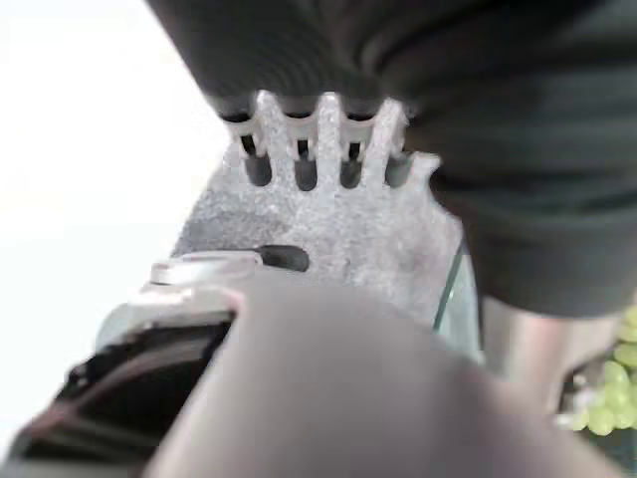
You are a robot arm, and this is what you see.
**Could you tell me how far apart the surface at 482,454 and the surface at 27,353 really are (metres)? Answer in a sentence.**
A straight line from the surface at 482,454 to the surface at 27,353 would be 0.696 m long.

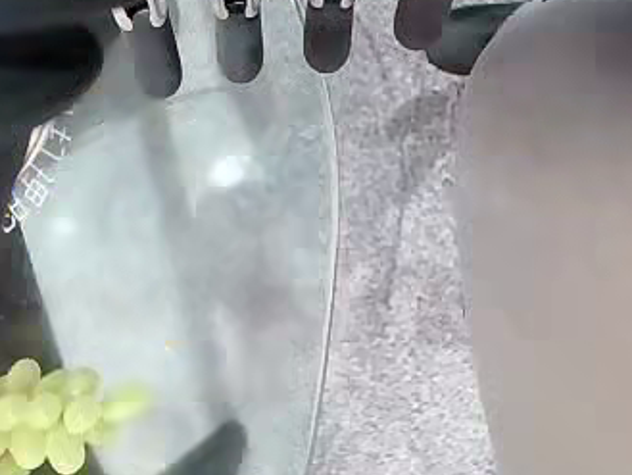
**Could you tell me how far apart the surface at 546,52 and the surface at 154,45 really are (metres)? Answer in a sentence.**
A straight line from the surface at 546,52 to the surface at 154,45 would be 0.078 m long.

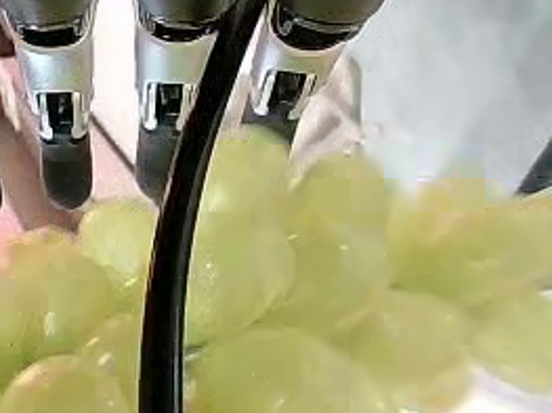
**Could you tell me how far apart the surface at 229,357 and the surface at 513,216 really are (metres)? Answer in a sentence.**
A straight line from the surface at 229,357 to the surface at 513,216 would be 0.057 m long.

